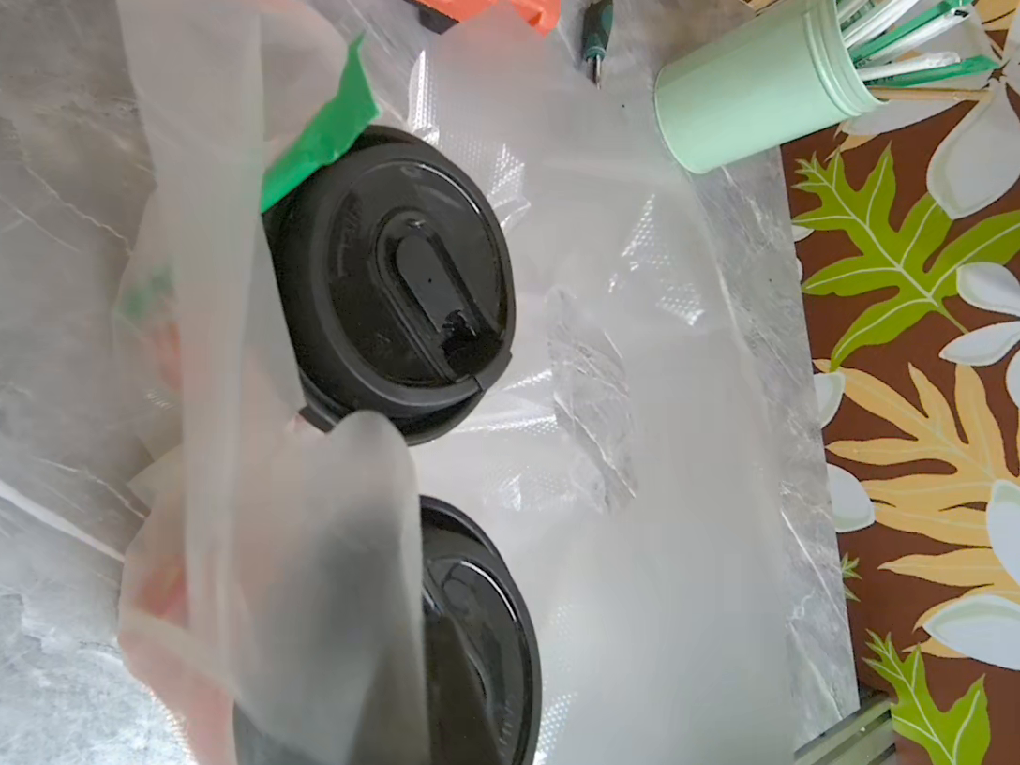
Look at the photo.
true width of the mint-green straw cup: 9.9 centimeters
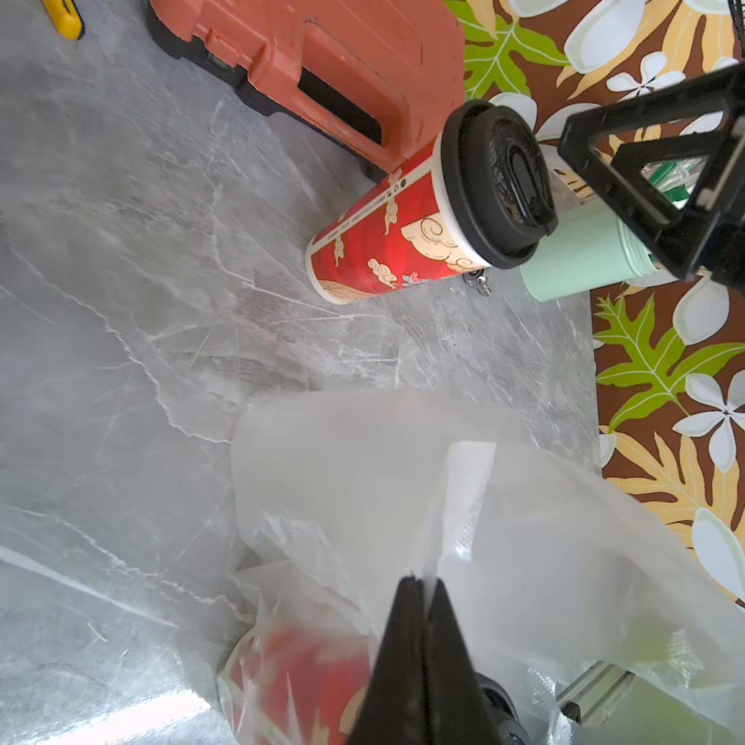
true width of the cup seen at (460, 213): 7.5 centimeters
